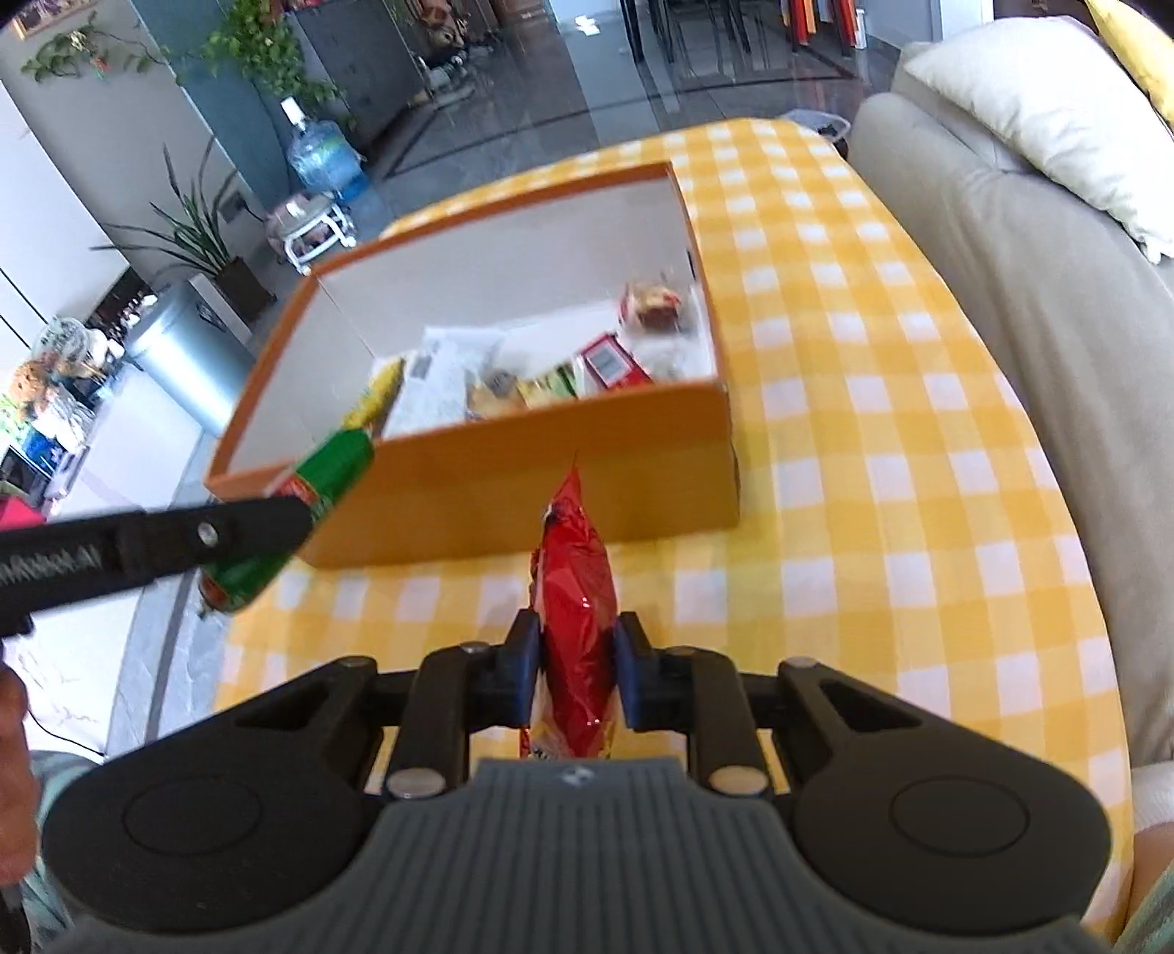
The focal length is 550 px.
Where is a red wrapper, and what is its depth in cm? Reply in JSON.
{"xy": [572, 591], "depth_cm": 12.6}
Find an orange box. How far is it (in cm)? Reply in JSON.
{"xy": [470, 488], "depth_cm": 25.7}
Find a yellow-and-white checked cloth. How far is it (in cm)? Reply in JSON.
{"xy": [907, 548], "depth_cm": 24.7}
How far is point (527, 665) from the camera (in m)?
0.100
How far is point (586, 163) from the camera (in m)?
0.581
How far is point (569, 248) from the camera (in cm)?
36.9
